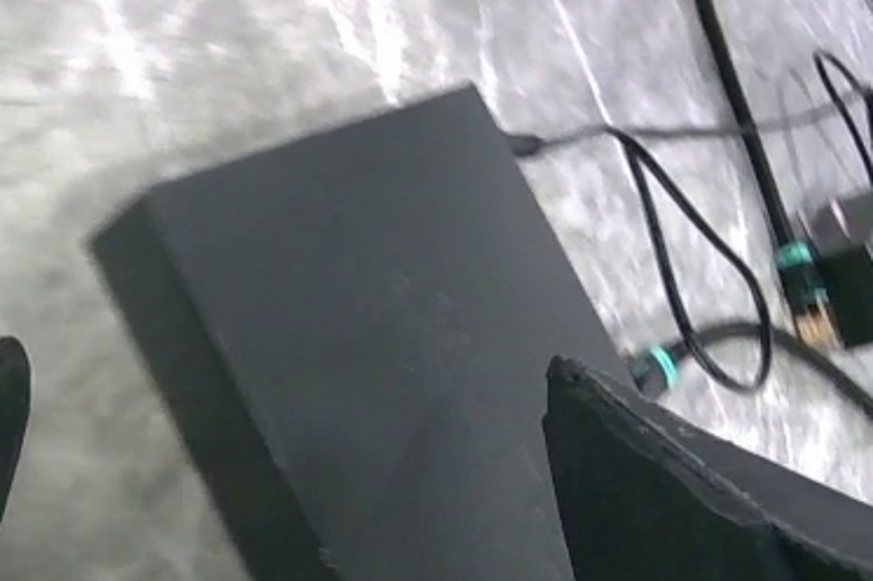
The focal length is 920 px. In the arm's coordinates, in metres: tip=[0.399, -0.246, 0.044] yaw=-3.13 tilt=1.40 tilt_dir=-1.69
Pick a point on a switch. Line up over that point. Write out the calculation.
Switch: at (389, 401)
Going straight down, the gripper lands at: (260, 382)
Gap right in the picture ≈ 0.028 m
Gap up in the picture ≈ 0.003 m
Picture right, in the arm's axes = (cos(yaw), sin(yaw)) = (cos(-3.13), sin(-3.13)) = (-1.000, -0.012)
Picture up, in the arm's axes = (-sin(yaw), cos(yaw)) = (0.012, -1.000)
Move = gap right * picture right + gap up * picture up = 0.028 * (-1.000, -0.012) + 0.003 * (0.012, -1.000) = (-0.028, -0.003) m
Goal = tip + move = (0.399, -0.246) + (-0.028, -0.003) = (0.371, -0.249) m
Length of the move = sqrt((-0.028)^2 + (-0.003)^2) = 0.028 m
Lined up already (within 0.02 m)? 0.028 >= 0.02, so no
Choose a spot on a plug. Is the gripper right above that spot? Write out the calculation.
Plug: at (654, 373)
Going straight down, the gripper lands at: (260, 382)
Gap right in the picture ≈ 0.140 m
Gap up in the picture ≈ 0.038 m
Picture right, in the arm's axes = (cos(yaw), sin(yaw)) = (cos(-3.13), sin(-3.13)) = (-1.000, -0.012)
Picture up, in the arm's axes = (-sin(yaw), cos(yaw)) = (0.012, -1.000)
Move = gap right * picture right + gap up * picture up = 0.140 * (-1.000, -0.012) + 0.038 * (0.012, -1.000) = (-0.140, -0.040) m
Goal = tip + move = (0.399, -0.246) + (-0.140, -0.040) = (0.259, -0.286) m
Length of the move = sqrt((-0.140)^2 + (-0.040)^2) = 0.146 m
Lined up (within 0.02 m)? 0.146 >= 0.02, so no
